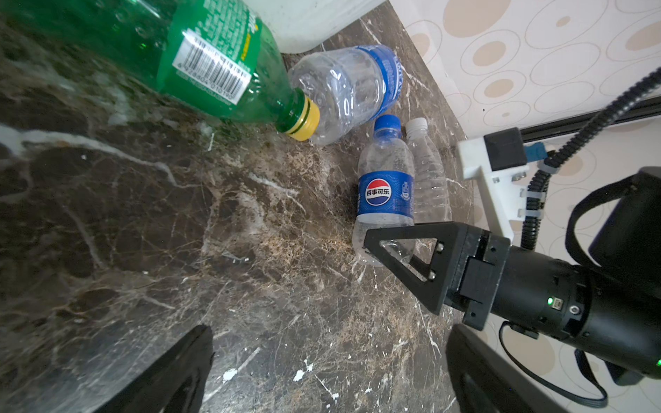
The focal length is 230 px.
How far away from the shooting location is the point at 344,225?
0.253 metres

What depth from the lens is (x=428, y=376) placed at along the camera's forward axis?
375 mm

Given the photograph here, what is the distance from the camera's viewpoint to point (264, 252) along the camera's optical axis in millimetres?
180

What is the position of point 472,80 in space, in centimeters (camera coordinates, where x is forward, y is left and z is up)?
(55.8, -33.6, 28.0)

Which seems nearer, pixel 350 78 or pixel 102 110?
pixel 102 110

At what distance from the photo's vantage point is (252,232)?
17.4cm

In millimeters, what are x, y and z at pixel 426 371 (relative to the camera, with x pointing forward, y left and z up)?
(372, -151, -244)

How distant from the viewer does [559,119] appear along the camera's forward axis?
0.634m

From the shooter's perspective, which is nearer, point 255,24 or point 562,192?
point 255,24

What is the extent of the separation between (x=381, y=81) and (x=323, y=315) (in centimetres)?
20.6

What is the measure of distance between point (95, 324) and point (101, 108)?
0.101m

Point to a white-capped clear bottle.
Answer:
(429,178)

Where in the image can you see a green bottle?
(198, 58)

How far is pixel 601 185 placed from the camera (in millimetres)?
574

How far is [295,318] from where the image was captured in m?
0.197

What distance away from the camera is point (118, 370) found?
0.116 metres

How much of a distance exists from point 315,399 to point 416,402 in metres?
0.220

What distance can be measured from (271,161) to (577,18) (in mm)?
597

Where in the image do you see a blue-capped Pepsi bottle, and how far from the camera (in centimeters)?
(385,192), 22.5 centimeters

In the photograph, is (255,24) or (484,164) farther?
(484,164)
